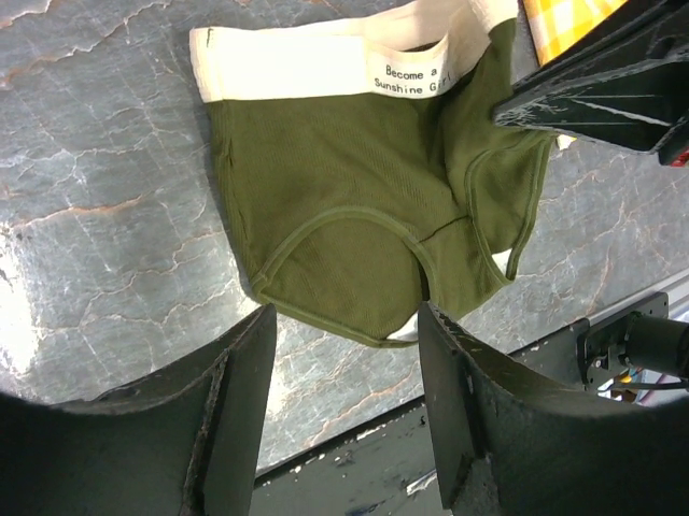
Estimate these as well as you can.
Q1. What depth does the camera see the point at (x=486, y=388) at? (in cm) Tell me briefly.
A1. About 7.6 centimeters from the camera.

Q2. What depth does the camera see the point at (x=187, y=217) at? (in cm) Tell me briefly.
A2. About 23.8 centimeters from the camera.

Q3. What depth does the camera see the point at (x=663, y=89) at? (in cm) Tell me briefly.
A3. About 18.8 centimeters from the camera.

Q4. What depth does the camera see the point at (x=334, y=99) at? (in cm) Tell me briefly.
A4. About 27.7 centimeters from the camera.

Q5. What depth does the camera see the point at (x=571, y=357) at? (in cm) Tell me briefly.
A5. About 45.6 centimeters from the camera.

Q6. What depth does the camera see the point at (x=317, y=224) at? (in cm) Tell me briefly.
A6. About 27.8 centimeters from the camera.

